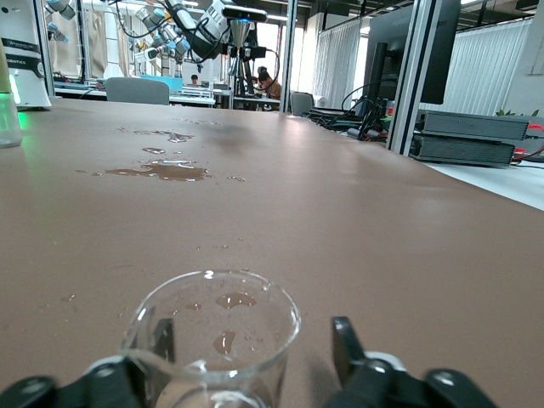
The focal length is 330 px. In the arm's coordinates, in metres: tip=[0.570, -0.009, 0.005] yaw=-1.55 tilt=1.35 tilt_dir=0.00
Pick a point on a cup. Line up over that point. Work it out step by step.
Cup: pixel (208, 339)
Spot straight below the gripper: (249, 351)
Offset right in the picture ~ -0.022 m
Offset up in the picture ~ 0.006 m
Picture right, in the arm's axes = (cos(yaw), sin(yaw)) = (cos(-1.55), sin(-1.55)) = (0.021, -1.000)
Picture up, in the arm's axes = (-sin(yaw), cos(yaw)) = (1.000, 0.021)
Move = offset right * picture right + offset up * picture up = -0.022 * (0.021, -1.000) + 0.006 * (1.000, 0.021) = (0.006, 0.022) m
New position = tip + move = (0.570, -0.009) + (0.006, 0.022) = (0.576, 0.013) m
Distance to move = sqrt(0.006**2 + 0.022**2) = 0.023 m
Lined up already (within 0.02 m)? 0.023 >= 0.02, so no
